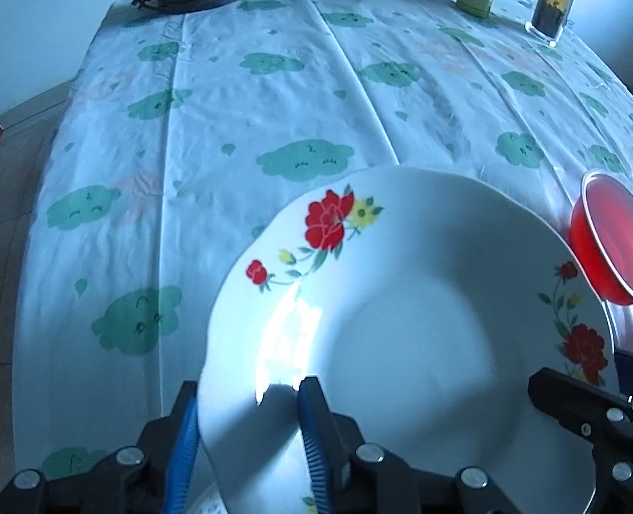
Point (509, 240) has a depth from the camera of 148 mm.
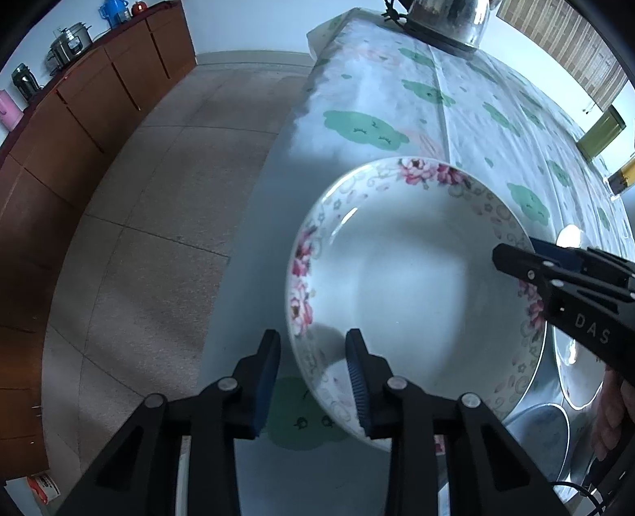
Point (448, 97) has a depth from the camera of 225 mm.
